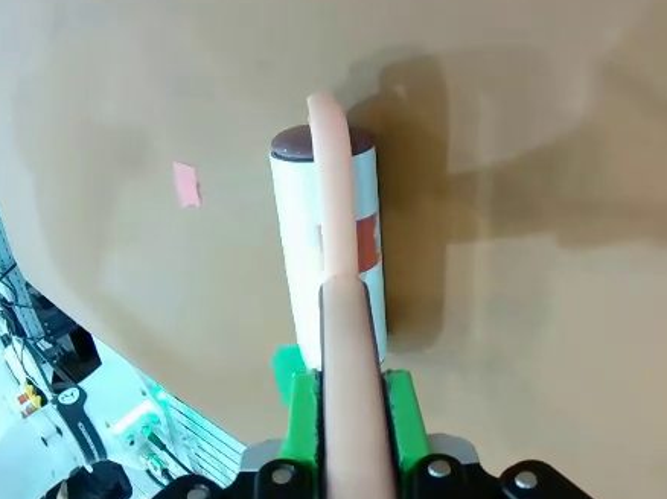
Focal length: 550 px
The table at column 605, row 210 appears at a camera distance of 16.8cm.
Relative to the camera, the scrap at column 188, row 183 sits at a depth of 34.2cm.
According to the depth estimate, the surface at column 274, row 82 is 25.5cm from the camera.
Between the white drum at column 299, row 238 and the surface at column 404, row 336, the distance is 7.7cm.
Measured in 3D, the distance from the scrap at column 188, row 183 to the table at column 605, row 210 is 25.4cm.
